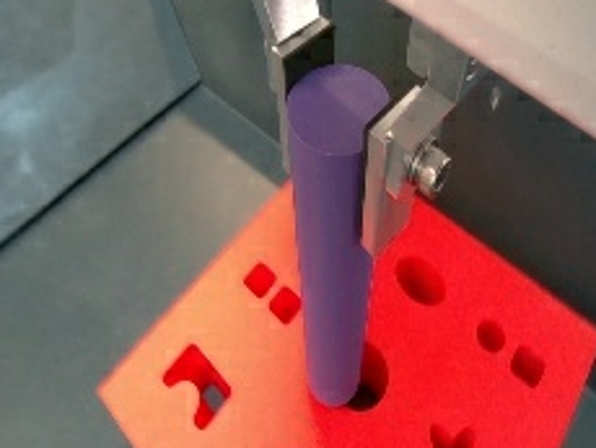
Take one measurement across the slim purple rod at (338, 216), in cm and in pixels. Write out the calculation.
True span ~ 14.5 cm
Opposite edges: (338, 66), (338, 405)
Apparent span = 405 - 66 = 339 px
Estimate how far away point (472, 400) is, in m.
0.24
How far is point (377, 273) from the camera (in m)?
0.28
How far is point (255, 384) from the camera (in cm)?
25.2
